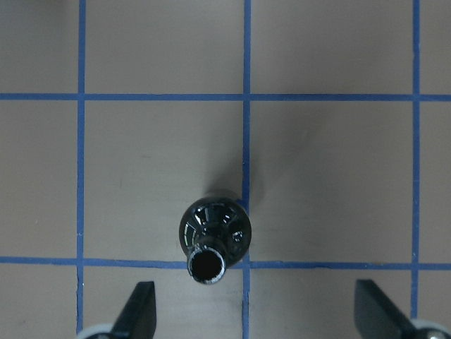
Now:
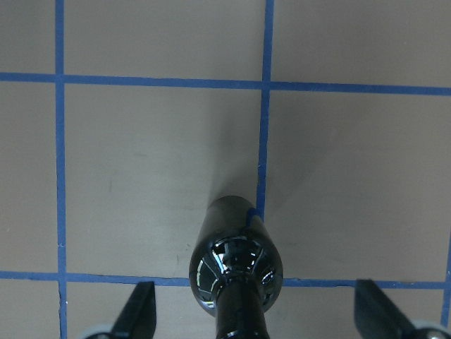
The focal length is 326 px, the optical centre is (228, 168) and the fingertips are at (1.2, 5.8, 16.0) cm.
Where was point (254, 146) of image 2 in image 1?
[239, 147]
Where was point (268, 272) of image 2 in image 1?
[237, 231]
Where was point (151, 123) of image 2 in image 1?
[154, 130]
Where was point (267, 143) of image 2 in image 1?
[249, 144]
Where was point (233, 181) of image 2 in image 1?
[222, 176]
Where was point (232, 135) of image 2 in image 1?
[220, 139]
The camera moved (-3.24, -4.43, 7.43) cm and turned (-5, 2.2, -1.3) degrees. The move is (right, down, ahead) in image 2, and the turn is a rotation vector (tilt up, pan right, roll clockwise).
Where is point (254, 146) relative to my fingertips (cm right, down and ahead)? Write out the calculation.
Same point in image 1: (239, 147)
Lens distortion: small
Without the rotation = (239, 147) rotated by (5, -2.2, 1.3) degrees = (227, 118)
Shift in y = 118 − 146 = -28 px
Pixels from centre = 118 − 168 = -50 px
Depth = (focal length × move down − pixels from centre × move ahead) ÷ shift = (326 × (-4.43) − (-50) × 7.43) ÷ (-28) = (-1444.18 − (-371.5)) ÷ (-28) = -1072.68 ÷ (-28) = 38.3 cm
Right of the camera = (x − centre x) × depth ÷ focal length = (254 − 228) × 38.3 ÷ 326 = 3.1 cm
Down from the camera = (y − centre y) × depth ÷ focal length = (146 − 168) × 38.3 ÷ 326 = -2.6 cm
Offset = (right, down, depth) − fingertips = (3.1, -2.6, 38.3) − (1.2, 5.8, 16.0) = (1.9, -8.4, 22.3) cm
Between the fingers? no
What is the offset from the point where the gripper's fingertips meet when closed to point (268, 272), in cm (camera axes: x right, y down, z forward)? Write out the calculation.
Same point in image 1: (237, 231)
Lens distortion: small
Without the rotation = (237, 231) rotated by (5, -2.2, 1.3) degrees = (223, 202)
Shift in y = 202 − 272 = -70 px
Pixels from centre = 202 − 168 = 34 px
Depth = (focal length × move down − pixels from centre × move ahead) ÷ shift = (326 × (-4.43) − 34 × 7.43) ÷ (-70) = (-1444.18 − 252.62) ÷ (-70) = -1696.8 ÷ (-70) = 24.2 cm
Right of the camera = (x − centre x) × depth ÷ focal length = (268 − 228) × 24.2 ÷ 326 = 3.0 cm
Down from the camera = (y − centre y) × depth ÷ focal length = (272 − 168) × 24.2 ÷ 326 = 7.7 cm
Offset = (right, down, depth) − fingertips = (3.0, 7.7, 24.2) − (1.2, 5.8, 16.0) = (1.8, 1.9, 8.2) cm
Between the fingers? no
